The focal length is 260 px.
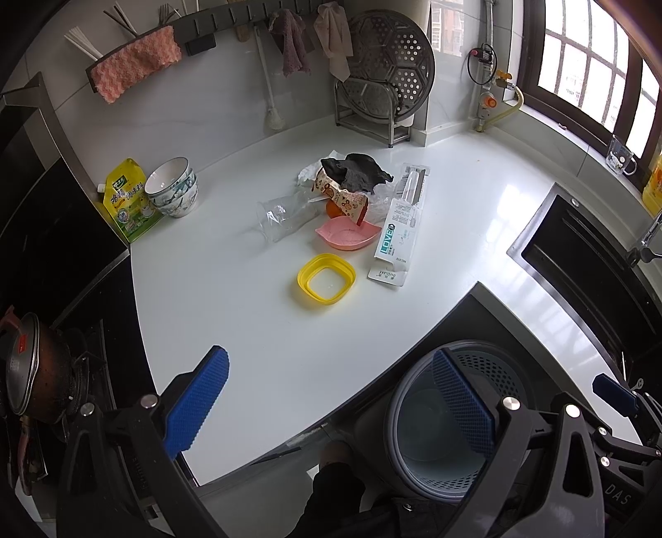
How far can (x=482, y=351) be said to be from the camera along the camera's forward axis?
0.353 meters

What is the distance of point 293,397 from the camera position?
274mm

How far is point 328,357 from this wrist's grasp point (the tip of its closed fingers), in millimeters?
180

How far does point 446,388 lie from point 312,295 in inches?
9.88

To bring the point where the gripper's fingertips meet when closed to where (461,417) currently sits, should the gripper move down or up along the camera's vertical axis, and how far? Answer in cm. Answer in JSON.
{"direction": "down", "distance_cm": 1.9}

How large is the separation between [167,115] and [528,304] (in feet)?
2.561

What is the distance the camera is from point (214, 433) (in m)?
0.249

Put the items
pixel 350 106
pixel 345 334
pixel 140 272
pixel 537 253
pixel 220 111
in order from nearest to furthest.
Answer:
1. pixel 345 334
2. pixel 537 253
3. pixel 140 272
4. pixel 220 111
5. pixel 350 106

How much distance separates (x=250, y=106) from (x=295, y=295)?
0.490 metres

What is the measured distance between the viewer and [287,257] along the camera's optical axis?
0.392 metres

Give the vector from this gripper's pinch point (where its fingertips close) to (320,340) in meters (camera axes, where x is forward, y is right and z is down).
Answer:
(0.182, -0.012, 0.045)

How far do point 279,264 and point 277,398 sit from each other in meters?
0.200

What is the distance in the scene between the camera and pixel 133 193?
16.84 inches

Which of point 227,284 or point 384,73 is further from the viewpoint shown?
point 384,73

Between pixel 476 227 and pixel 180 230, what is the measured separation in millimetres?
586

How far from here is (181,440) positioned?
61 millimetres

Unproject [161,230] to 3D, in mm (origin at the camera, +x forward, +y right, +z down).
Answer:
(476, -382, -107)

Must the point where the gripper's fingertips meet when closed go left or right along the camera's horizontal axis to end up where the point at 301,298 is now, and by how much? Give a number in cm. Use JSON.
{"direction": "left", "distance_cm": 4.0}

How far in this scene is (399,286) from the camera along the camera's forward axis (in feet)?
1.127

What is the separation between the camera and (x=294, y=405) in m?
0.268

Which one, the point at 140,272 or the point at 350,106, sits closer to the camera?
the point at 140,272

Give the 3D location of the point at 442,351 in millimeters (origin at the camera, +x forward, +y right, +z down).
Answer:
(100, 49, 33)

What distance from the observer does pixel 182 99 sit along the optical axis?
1.256 feet

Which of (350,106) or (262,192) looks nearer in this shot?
(262,192)

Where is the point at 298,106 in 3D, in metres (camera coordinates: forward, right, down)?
(0.569, -0.088, -0.459)

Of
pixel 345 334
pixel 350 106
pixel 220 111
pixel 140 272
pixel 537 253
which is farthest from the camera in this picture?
pixel 350 106

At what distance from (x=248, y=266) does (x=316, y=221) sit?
0.459 feet
